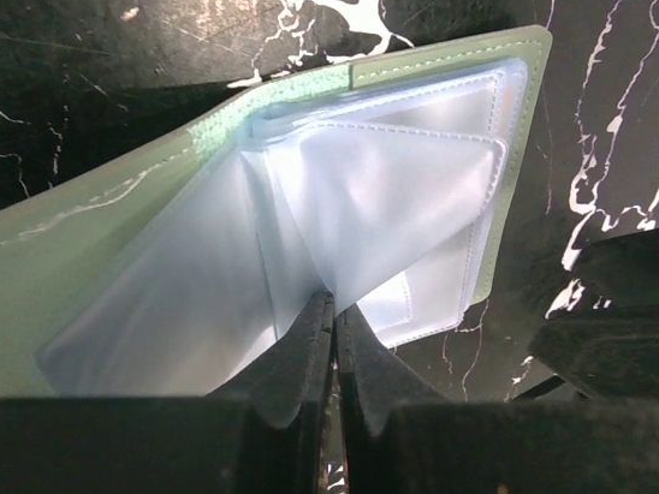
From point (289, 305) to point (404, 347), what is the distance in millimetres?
79

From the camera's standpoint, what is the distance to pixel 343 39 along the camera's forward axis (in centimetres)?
11.6

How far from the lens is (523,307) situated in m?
0.236

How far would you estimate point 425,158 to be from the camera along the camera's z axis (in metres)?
0.135

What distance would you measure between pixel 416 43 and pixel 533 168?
0.245 ft

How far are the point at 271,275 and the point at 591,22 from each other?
4.64 inches

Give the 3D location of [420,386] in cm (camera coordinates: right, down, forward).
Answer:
(1.4, 2.2, 8.2)

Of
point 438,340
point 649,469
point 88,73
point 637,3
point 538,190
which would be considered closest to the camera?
point 649,469

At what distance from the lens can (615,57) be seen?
0.163 meters

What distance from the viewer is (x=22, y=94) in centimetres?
9.4

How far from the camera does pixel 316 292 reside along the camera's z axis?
0.146 meters

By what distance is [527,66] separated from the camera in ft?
0.474

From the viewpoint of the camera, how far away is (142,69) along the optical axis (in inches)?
3.96

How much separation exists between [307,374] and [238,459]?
0.055m

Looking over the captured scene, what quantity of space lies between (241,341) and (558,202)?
0.433ft

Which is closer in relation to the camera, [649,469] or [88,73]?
[649,469]

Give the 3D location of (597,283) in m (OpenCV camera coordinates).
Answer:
(0.088, 0.012, 0.168)

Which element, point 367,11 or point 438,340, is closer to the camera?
point 367,11

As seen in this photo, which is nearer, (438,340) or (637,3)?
(637,3)

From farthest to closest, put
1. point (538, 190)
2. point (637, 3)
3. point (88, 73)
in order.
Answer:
1. point (538, 190)
2. point (637, 3)
3. point (88, 73)

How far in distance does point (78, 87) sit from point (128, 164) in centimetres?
1.6

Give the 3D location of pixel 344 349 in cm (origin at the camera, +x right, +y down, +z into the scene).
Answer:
(0.3, 2.0, 10.2)

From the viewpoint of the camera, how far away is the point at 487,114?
13.5 cm
